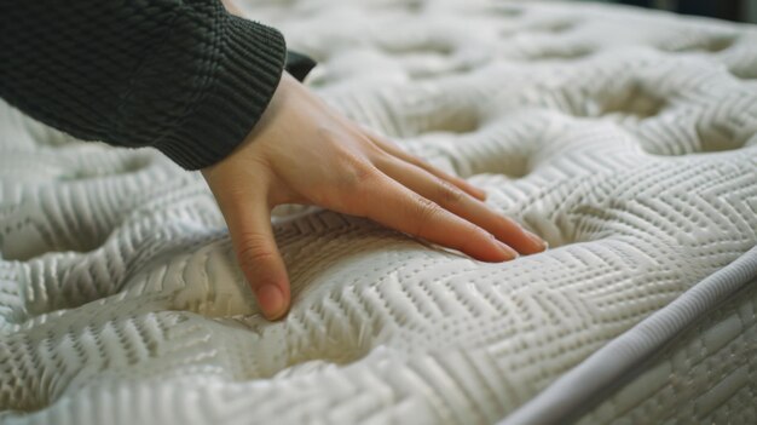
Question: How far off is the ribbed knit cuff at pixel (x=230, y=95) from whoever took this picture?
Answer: 0.487m

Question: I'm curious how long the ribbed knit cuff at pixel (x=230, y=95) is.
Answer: 0.085m

